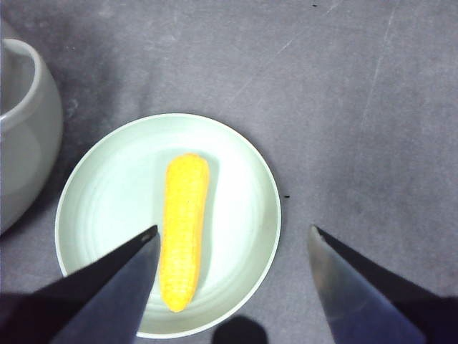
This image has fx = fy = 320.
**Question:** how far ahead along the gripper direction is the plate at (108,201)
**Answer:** 16.7 cm

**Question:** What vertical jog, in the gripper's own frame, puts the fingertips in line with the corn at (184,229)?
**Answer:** 7.2 cm down

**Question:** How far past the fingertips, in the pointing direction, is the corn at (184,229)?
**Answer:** 12.0 cm

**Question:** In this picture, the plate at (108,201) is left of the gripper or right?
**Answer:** Left

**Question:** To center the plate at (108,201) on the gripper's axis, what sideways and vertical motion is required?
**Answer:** 12.2 cm left, then 6.9 cm down

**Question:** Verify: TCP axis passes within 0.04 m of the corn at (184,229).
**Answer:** No

